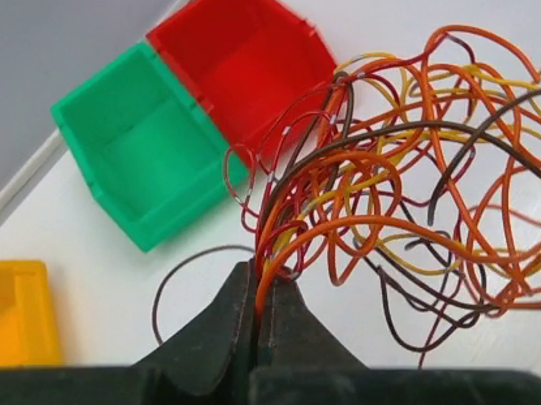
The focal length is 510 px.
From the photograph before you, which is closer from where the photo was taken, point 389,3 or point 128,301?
point 128,301

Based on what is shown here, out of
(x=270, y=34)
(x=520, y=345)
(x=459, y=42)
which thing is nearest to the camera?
(x=520, y=345)

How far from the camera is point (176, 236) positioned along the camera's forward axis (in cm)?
49.2

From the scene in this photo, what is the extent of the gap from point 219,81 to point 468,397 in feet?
1.83

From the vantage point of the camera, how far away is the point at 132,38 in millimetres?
656

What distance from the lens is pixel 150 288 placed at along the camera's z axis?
473mm

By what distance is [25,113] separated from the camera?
596mm

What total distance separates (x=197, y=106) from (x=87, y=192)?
187 mm

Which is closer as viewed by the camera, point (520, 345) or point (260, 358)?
point (260, 358)

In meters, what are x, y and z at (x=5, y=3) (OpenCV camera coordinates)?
(-0.270, -0.203, 0.530)

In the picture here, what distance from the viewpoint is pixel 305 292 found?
1.381ft

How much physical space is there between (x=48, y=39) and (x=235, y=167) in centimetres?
28.8

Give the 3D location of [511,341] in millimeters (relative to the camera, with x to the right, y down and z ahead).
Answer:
(170, 98, 350)

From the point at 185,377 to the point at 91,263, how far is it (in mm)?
473

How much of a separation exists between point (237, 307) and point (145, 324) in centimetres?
37.8

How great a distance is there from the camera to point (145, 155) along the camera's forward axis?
1.805 ft

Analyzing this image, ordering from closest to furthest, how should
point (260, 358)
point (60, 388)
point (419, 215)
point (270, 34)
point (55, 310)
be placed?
point (60, 388)
point (260, 358)
point (419, 215)
point (55, 310)
point (270, 34)

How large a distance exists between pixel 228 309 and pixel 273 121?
369mm

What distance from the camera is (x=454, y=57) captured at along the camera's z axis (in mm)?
481

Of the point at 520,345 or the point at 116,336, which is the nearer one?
the point at 520,345

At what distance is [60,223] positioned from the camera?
0.55m

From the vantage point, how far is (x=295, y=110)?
1.517ft

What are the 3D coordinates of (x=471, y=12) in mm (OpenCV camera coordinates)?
(198, -187, 498)
